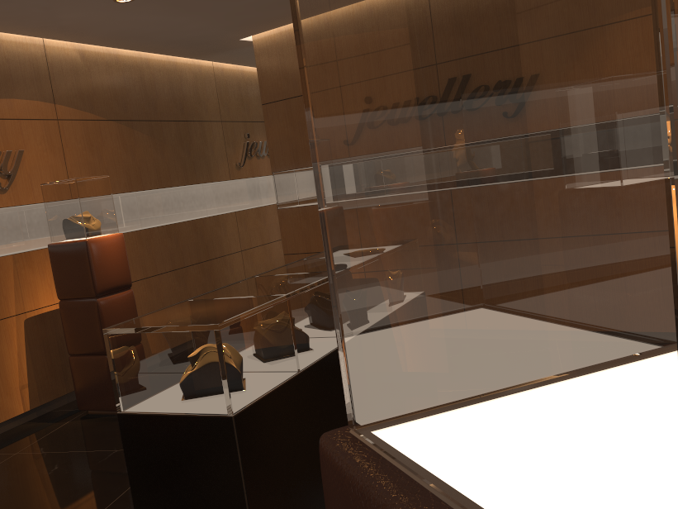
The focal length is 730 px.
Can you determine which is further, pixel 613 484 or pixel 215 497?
pixel 215 497

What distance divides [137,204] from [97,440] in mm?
2962

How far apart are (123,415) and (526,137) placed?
3.03m

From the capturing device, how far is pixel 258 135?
10.1m

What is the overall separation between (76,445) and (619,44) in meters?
5.73

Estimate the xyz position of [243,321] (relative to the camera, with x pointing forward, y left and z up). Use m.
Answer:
(3.00, 0.40, -0.28)

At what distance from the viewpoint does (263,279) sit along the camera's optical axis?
4.00m

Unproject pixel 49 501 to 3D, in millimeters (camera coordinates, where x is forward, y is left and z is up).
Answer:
(4416, 1784, -1522)

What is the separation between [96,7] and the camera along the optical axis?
5847 mm

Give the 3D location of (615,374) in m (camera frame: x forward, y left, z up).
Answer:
(0.33, -0.12, -0.05)

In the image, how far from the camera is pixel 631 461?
327mm

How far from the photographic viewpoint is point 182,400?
9.75 ft

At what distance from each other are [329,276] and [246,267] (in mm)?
8968

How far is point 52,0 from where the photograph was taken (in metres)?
5.47

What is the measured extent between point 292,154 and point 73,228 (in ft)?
8.93

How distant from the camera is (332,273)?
0.64m

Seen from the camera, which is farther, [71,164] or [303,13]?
[71,164]

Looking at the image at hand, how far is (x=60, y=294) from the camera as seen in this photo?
6.10 m

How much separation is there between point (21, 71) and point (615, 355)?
22.9ft

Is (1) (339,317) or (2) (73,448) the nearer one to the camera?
(1) (339,317)

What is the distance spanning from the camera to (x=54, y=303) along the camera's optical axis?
21.5ft

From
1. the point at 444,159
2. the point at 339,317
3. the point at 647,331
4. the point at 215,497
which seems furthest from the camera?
the point at 215,497

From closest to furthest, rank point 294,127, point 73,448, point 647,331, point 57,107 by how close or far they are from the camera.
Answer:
1. point 647,331
2. point 73,448
3. point 57,107
4. point 294,127
